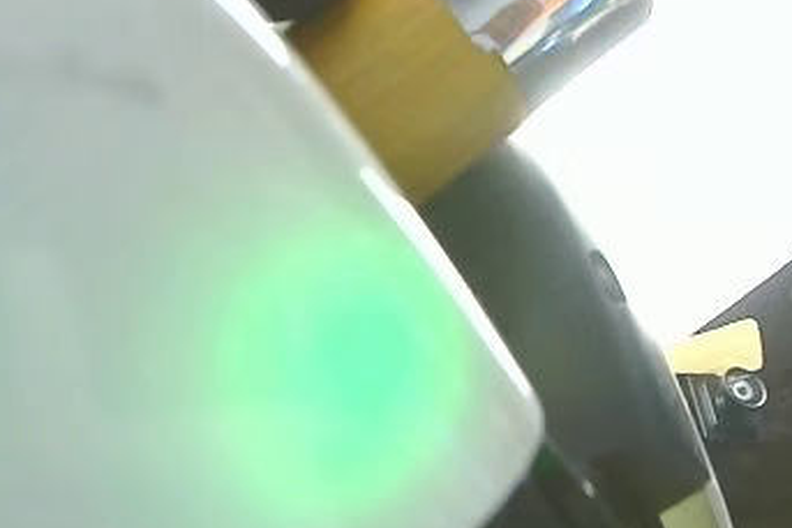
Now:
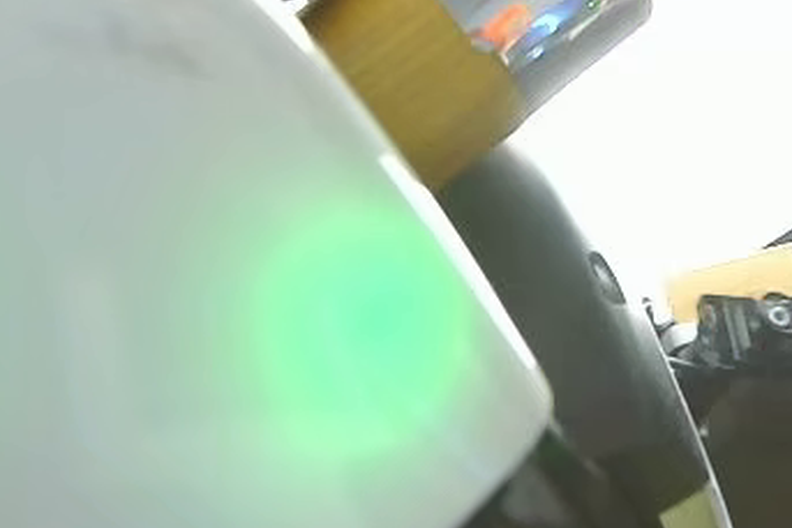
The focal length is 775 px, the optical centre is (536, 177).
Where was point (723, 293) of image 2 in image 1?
[689, 371]
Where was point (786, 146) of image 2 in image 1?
[729, 222]
